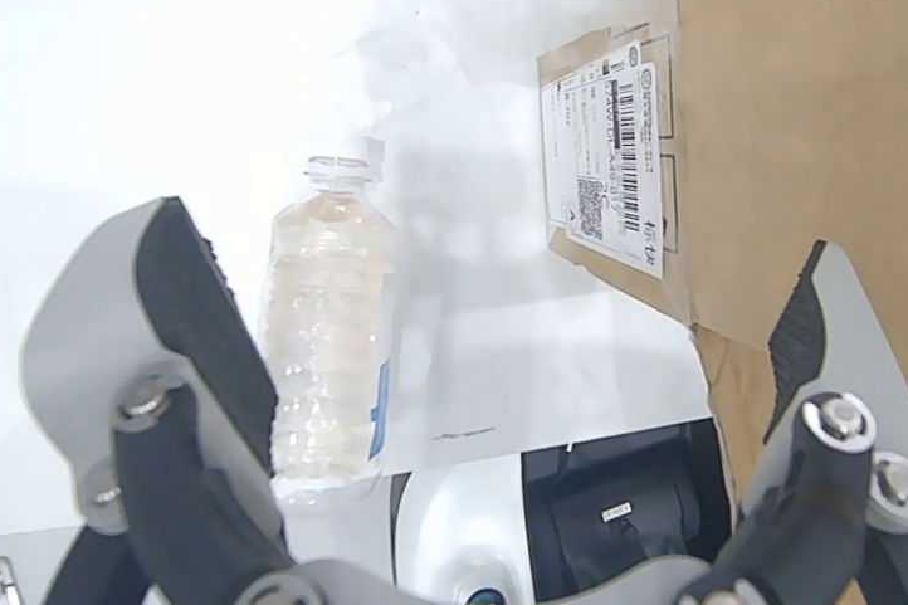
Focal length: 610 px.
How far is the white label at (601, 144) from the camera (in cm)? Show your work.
True size ≈ 8.0 cm
Edge pixels: (598, 62), (605, 253)
Apparent size = √((605 - 598)² + (253 - 62)²) = 191 px
Depth = focal length × true size / apparent size = 610 × 8.0 / 191 = 25.5 cm
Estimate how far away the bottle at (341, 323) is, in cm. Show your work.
True size ≈ 6.9 cm
Edge pixels: (266, 320), (389, 326)
Apparent size = √((389 - 266)² + (326 - 320)²) = 123 px
Depth = focal length × true size / apparent size = 610 × 6.9 / 123 = 34.2 cm
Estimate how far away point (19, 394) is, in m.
0.335
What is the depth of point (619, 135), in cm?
23.6
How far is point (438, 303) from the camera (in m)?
0.388
